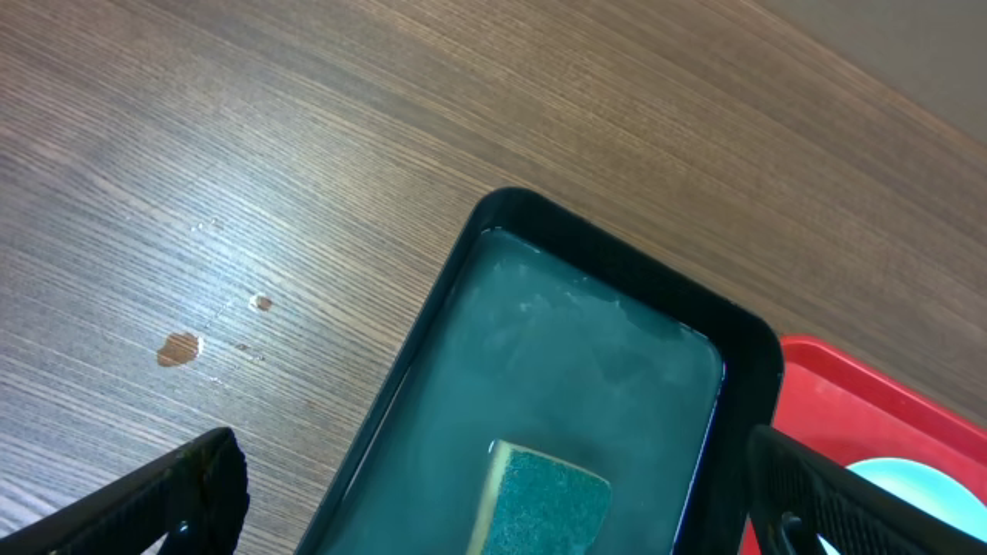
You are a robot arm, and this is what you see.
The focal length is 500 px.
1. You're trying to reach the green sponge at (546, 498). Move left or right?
right
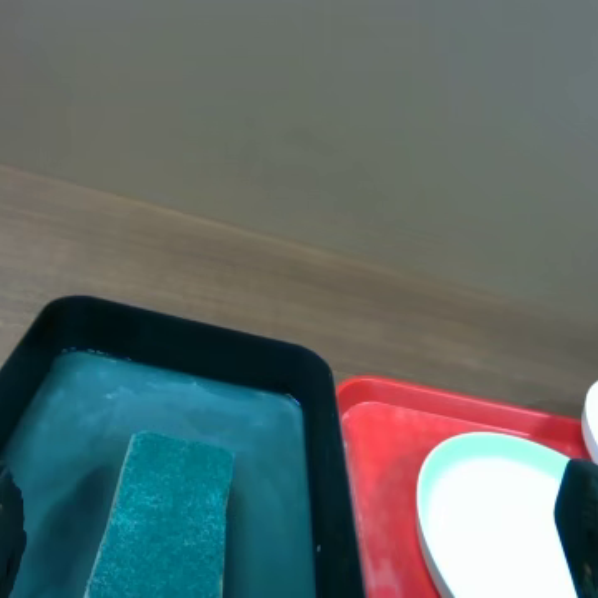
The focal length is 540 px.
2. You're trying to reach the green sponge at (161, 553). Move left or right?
left
